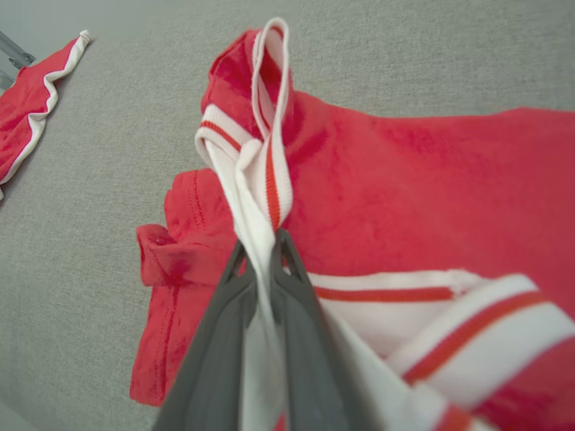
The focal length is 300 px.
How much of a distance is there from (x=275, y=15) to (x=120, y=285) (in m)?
0.264

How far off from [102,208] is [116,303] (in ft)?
0.282

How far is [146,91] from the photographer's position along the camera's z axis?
276 mm

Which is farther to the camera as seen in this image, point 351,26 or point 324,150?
point 351,26

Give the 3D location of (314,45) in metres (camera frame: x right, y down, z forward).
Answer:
(0.021, -0.131, 0.229)

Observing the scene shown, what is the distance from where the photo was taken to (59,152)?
0.289 metres

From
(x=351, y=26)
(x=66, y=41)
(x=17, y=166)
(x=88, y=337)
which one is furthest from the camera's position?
(x=66, y=41)

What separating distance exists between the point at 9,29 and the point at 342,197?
1.233 meters

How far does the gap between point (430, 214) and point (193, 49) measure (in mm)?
262

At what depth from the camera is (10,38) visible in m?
0.822

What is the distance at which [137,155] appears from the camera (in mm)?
244

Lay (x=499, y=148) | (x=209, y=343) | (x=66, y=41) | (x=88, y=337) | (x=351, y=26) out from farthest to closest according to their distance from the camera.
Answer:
(x=66, y=41) > (x=351, y=26) > (x=88, y=337) > (x=499, y=148) > (x=209, y=343)

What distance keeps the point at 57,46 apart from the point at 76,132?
85.4cm

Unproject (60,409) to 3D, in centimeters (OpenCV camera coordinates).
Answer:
(-17.4, 15.1, 20.3)

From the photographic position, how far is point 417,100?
18.7 cm

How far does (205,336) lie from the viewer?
0.064m

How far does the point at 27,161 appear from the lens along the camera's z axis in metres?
0.306

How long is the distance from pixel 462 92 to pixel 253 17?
0.639ft

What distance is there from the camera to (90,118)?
0.956 feet

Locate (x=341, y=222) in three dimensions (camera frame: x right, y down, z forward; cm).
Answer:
(2.8, 0.4, 16.2)

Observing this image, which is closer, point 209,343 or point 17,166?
point 209,343

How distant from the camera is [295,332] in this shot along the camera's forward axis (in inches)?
2.63

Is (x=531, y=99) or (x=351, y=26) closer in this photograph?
(x=531, y=99)
